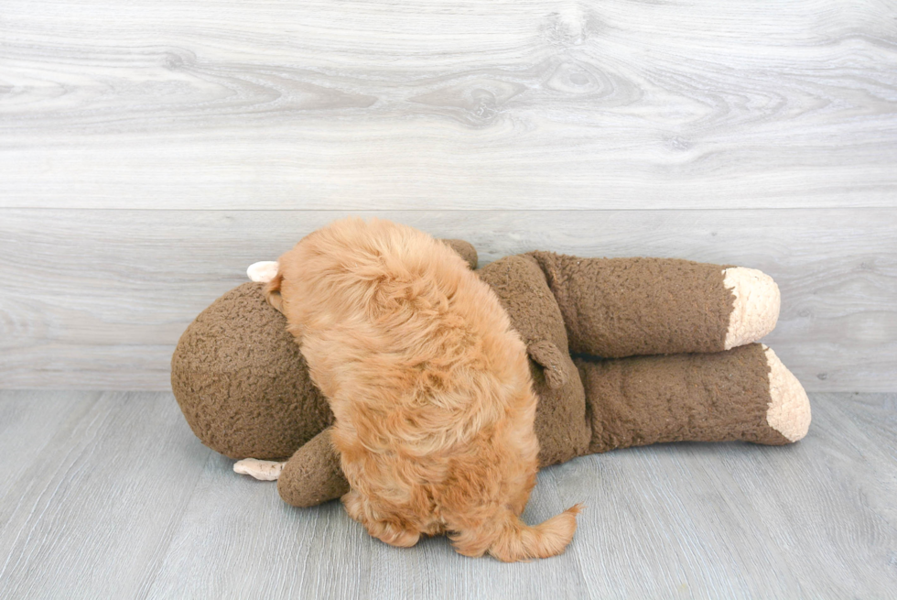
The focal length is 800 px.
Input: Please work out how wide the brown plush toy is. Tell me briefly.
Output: The physical width of the brown plush toy comes out to 0.182 m.
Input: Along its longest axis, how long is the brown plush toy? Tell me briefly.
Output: Along its longest axis, the brown plush toy measures 0.520 m.
